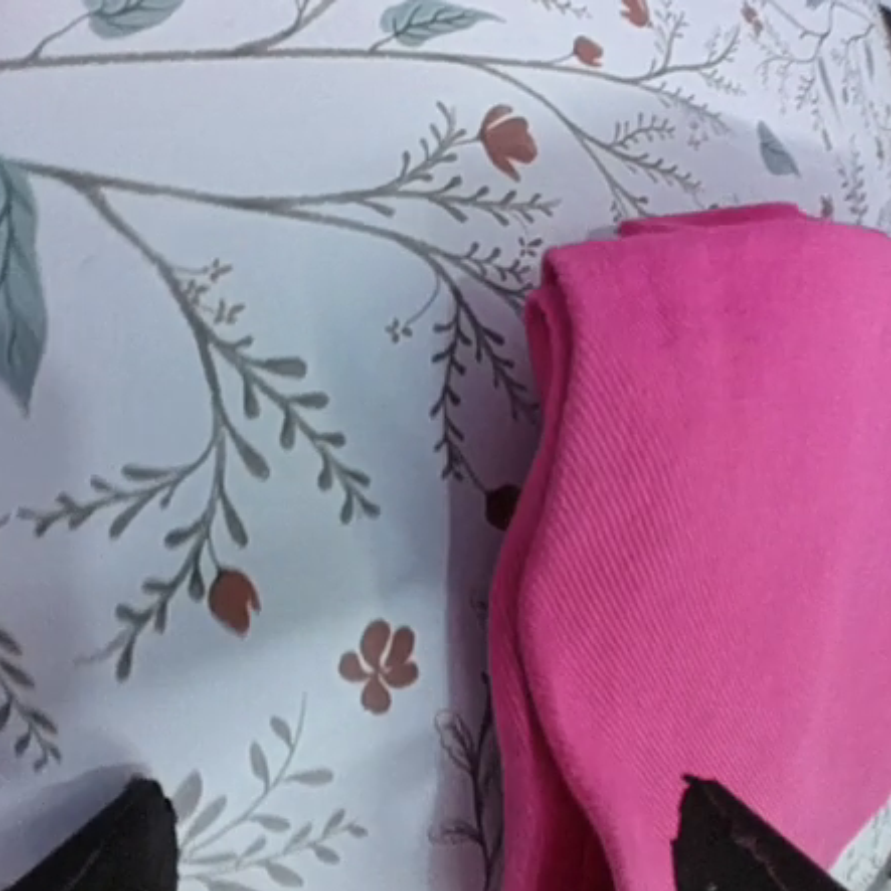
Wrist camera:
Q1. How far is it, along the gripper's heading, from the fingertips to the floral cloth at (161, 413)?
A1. 2.6cm

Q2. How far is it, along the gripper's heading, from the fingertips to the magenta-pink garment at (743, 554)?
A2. 4.8cm

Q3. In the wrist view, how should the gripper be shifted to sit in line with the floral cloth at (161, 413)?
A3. left by 3.8cm, up by 5.4cm

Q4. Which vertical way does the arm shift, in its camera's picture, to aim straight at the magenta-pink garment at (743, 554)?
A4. up

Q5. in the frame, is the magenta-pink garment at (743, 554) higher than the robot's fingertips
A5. yes

